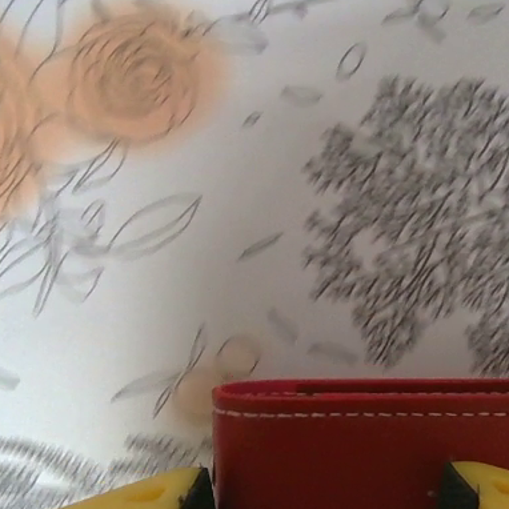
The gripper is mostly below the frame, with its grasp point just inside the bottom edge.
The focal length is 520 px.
Q1. How big is the sideways gap from the hand to the card holder seen at (412, 493), and which way? Tell me briefly.
A1. 1.5 cm to the right, roughly.

Q2. Give me the range from the camera to the card holder seen at (412, 493). Tell me briefly.
A2. Its depth is about 9.3 cm.

